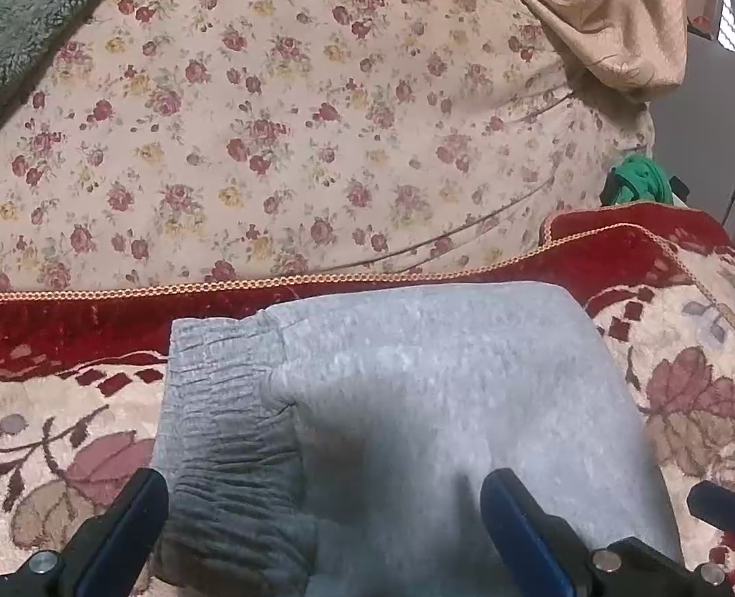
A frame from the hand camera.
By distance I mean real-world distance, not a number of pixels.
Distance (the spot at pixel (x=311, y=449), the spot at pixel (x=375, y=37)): 50.5 cm.
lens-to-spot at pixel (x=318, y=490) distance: 13.4 cm.
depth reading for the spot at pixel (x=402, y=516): 12.6 cm.
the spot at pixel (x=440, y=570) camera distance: 11.3 cm.
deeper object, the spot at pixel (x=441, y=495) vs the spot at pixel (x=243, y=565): The spot at pixel (x=441, y=495).
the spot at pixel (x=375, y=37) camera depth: 46.2 cm.
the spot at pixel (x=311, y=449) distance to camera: 14.4 cm.
